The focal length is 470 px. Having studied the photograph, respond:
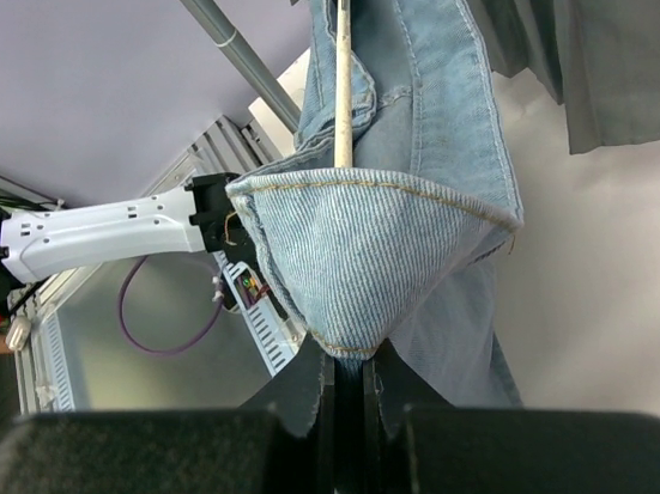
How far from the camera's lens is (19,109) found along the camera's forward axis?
0.69 m

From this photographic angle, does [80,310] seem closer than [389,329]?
No

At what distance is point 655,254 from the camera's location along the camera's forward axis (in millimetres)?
418

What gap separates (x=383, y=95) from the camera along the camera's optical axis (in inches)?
9.20

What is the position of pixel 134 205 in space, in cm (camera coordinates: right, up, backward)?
(-21.3, 4.6, -52.7)

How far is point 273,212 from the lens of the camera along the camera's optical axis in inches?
4.56

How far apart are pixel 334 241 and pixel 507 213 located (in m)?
0.05

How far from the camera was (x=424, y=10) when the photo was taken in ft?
0.82

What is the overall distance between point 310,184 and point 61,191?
2.684 feet

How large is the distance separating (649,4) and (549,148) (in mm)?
230

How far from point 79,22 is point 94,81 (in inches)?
3.31

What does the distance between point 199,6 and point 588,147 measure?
0.34 m

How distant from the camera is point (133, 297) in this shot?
0.78m

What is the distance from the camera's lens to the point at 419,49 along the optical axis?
0.798 ft

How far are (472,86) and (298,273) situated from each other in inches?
6.22

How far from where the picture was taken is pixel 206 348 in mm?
659

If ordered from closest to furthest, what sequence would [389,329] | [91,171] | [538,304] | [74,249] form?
1. [389,329]
2. [538,304]
3. [74,249]
4. [91,171]

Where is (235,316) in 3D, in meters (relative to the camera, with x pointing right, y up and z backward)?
(-0.130, -0.096, -0.653)

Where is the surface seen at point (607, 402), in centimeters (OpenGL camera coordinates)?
(24.7, -13.8, -39.5)

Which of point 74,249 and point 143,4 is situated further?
point 143,4

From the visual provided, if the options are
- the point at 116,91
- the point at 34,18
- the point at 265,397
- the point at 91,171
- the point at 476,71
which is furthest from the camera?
the point at 91,171

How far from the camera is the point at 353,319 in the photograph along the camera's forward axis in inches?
4.06

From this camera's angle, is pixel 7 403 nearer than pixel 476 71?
No
